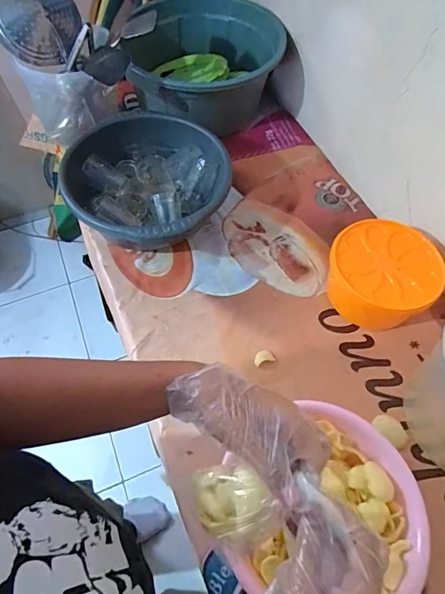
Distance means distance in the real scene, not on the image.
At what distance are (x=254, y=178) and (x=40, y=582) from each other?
0.933 metres

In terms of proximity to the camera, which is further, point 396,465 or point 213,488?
point 396,465

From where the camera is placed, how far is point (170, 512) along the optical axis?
4.488 ft

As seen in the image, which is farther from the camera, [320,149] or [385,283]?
[320,149]

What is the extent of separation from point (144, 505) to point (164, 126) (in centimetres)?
115.1

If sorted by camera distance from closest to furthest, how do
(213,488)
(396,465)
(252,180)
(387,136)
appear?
(213,488) → (396,465) → (387,136) → (252,180)

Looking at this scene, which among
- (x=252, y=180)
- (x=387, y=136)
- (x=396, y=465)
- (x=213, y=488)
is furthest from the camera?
(x=252, y=180)

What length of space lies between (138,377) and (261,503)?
0.528ft

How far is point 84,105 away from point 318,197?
2.122 feet

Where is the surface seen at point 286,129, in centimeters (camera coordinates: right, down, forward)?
(18.0, -47.5, 115.1)

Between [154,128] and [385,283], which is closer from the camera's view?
[385,283]

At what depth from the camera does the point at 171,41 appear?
3.876 feet

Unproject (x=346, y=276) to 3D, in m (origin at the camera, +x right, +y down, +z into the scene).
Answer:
(0.226, -0.041, 0.787)

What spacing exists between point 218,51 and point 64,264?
106.1cm

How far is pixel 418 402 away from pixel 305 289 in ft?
0.927

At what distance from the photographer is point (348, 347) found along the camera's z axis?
2.727 feet

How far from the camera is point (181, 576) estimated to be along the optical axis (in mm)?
1290

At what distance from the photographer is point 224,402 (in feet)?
1.347

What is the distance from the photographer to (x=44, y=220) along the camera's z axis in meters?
1.883

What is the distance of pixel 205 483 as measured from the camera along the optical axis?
16.73 inches

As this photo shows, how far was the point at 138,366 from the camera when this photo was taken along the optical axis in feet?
1.439

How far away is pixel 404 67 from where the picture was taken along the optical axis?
78.0 cm

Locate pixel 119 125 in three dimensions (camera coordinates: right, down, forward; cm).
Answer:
(-24.6, -40.9, 93.5)
